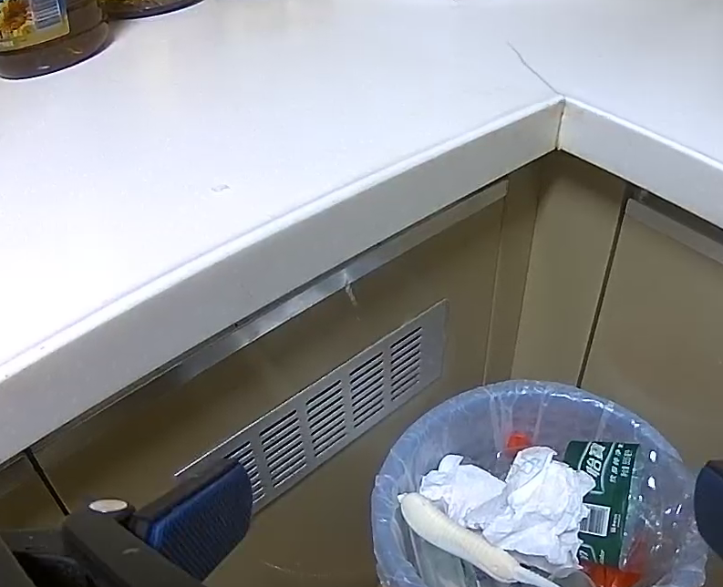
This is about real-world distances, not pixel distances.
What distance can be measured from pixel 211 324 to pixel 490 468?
348mm

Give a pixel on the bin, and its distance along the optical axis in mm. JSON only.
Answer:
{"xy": [540, 516], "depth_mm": 422}

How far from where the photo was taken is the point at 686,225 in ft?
1.356

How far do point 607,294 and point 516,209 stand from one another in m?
0.097

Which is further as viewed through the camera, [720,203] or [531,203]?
[531,203]

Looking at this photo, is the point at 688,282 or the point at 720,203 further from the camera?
the point at 688,282

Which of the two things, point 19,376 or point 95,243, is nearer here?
point 19,376

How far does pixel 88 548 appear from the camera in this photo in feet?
0.265

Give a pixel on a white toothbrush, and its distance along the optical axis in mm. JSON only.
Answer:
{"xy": [492, 557], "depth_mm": 425}

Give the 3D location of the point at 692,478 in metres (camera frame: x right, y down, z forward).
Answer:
(0.251, 0.144, 0.465)

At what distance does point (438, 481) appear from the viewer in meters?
0.519

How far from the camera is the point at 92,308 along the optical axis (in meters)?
0.271

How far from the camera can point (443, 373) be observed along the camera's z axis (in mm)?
530

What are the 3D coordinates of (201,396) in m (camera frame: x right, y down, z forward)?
(-0.087, 0.054, 0.357)

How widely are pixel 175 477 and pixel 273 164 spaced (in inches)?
7.17

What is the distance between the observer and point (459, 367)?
0.546 m

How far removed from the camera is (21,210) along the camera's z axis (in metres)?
0.338

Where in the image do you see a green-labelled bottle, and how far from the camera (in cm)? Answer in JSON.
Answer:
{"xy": [607, 486], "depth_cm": 44.8}

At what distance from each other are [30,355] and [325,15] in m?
0.433

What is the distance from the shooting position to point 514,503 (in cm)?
42.6
